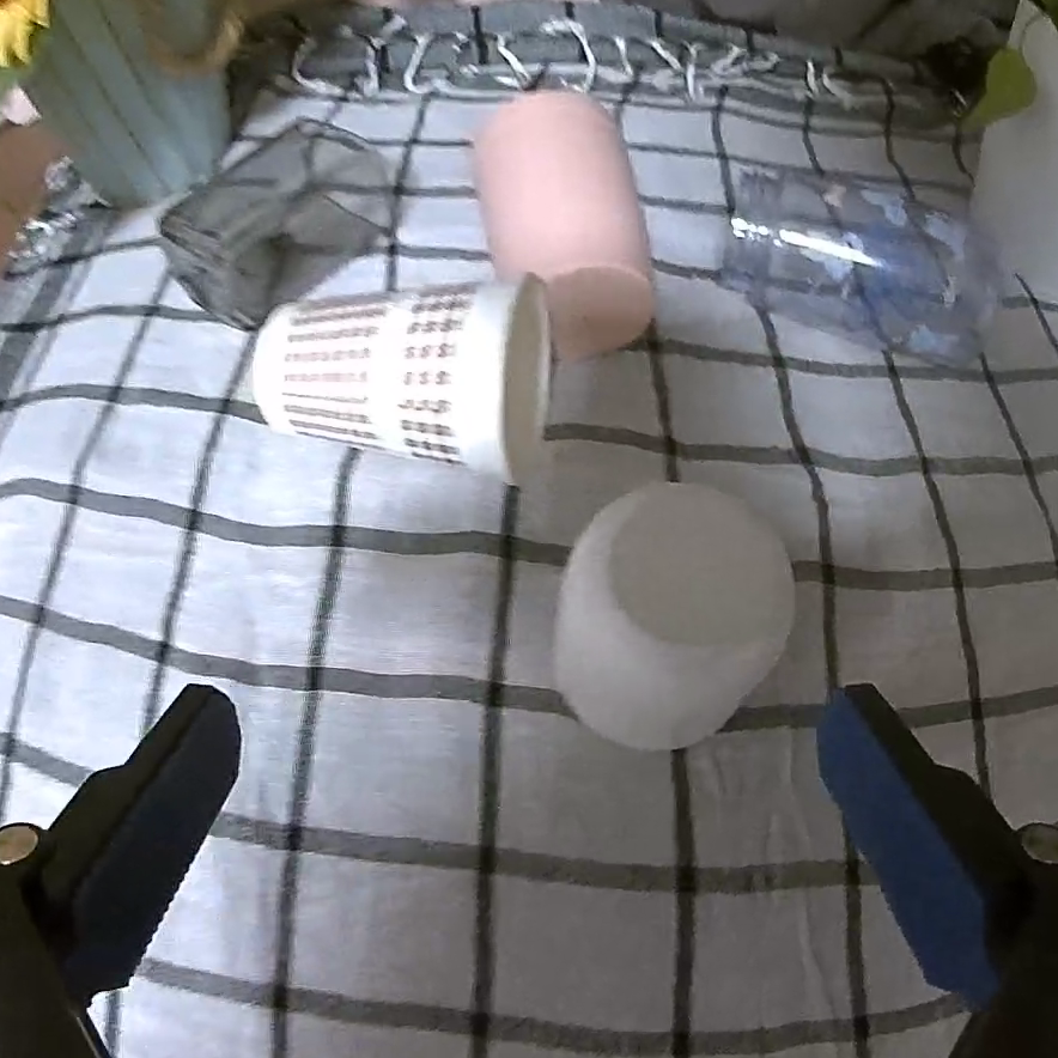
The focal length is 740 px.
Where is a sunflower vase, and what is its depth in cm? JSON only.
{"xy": [143, 80], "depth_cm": 30.2}
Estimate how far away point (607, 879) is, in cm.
19.6
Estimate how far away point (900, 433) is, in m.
0.29
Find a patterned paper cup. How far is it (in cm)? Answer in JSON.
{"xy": [406, 388], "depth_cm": 22.7}
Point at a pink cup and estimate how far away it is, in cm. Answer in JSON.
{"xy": [564, 218], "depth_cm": 26.8}
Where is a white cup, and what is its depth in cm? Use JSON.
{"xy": [672, 613], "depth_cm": 17.7}
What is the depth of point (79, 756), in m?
0.21
